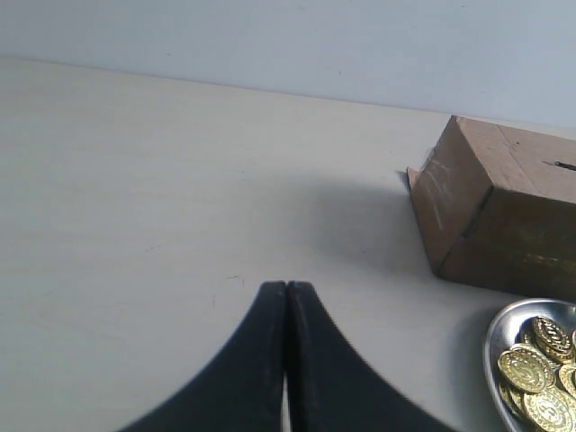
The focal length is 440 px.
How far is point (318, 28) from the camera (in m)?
0.632
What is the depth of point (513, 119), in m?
0.791
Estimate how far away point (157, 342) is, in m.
0.296
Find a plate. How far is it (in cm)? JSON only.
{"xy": [505, 326], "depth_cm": 36.0}
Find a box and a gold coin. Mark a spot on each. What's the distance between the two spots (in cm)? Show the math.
Box: pixel (492, 193), depth ≈ 34.8 cm
Gold coin: pixel (525, 373), depth ≈ 32.2 cm
Gap across the image ≈ 13.0 cm
Depth gap = 34.8 - 32.2 = 2.6 cm
Distance = sqrt(gap across the image^2 + depth gap^2) = sqrt(13.0^2 + 2.6^2) = 13.3 cm
